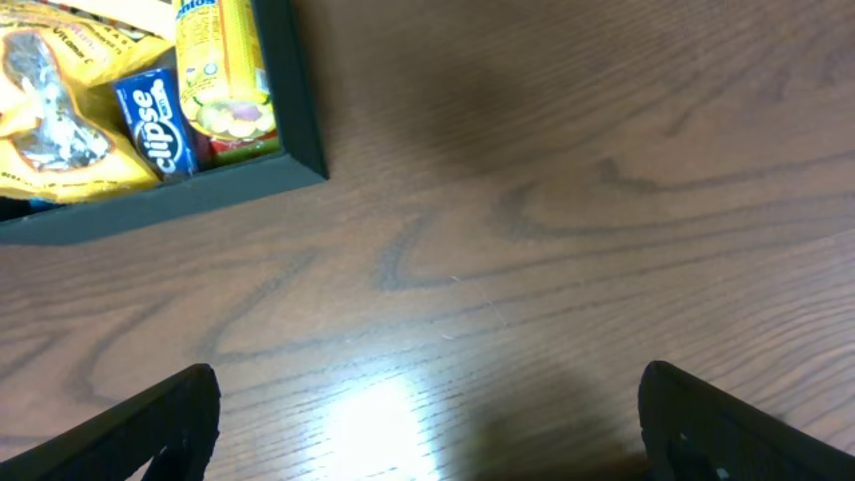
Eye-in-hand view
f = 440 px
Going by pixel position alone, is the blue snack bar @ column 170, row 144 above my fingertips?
yes
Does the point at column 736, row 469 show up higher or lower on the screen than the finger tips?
lower
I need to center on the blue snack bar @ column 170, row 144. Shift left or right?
left
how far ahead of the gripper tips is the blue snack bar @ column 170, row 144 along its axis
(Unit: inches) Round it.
approx. 8 inches
